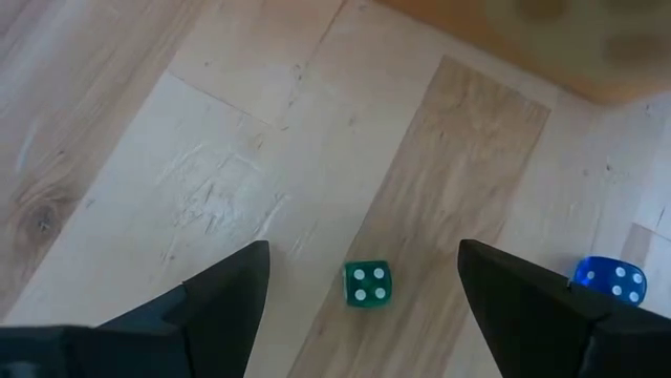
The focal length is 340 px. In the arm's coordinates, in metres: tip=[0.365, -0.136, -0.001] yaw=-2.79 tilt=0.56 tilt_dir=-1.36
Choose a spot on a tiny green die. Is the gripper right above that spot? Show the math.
Tiny green die: pixel (366, 284)
Where the gripper would land: (365, 252)
Gap right in the image: about -0.002 m
Gap up in the image: about -0.009 m
Image right, in the arm's axes = (cos(yaw), sin(yaw)) = (cos(-2.79), sin(-2.79)) = (-0.939, -0.344)
Image up, in the arm's axes = (-sin(yaw), cos(yaw)) = (0.344, -0.939)
Move = gap right * image right + gap up * image up = -0.002 * (-0.939, -0.344) + (-0.009) * (0.344, -0.939) = (-0.001, 0.009) m
Goal = tip + move = (0.365, -0.136) + (-0.001, 0.009) = (0.364, -0.127) m
Distance to move = sqrt((-0.001)^2 + 0.009^2) = 0.009 m
Lined up (within 0.02 m)? 0.009 < 0.02, so yes
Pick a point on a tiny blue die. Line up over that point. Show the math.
Tiny blue die: pixel (610, 280)
Where the gripper would land: (365, 252)
Gap right in the image: about 0.077 m
Gap up in the image: about -0.009 m
Image right, in the arm's axes = (cos(yaw), sin(yaw)) = (cos(-2.79), sin(-2.79)) = (-0.939, -0.344)
Image up, in the arm's axes = (-sin(yaw), cos(yaw)) = (0.344, -0.939)
Move = gap right * image right + gap up * image up = 0.077 * (-0.939, -0.344) + (-0.009) * (0.344, -0.939) = (-0.075, -0.018) m
Goal = tip + move = (0.365, -0.136) + (-0.075, -0.018) = (0.290, -0.154) m
Distance to move = sqrt((-0.075)^2 + (-0.018)^2) = 0.077 m
Already lined up (within 0.02 m)? 0.077 >= 0.02, so no
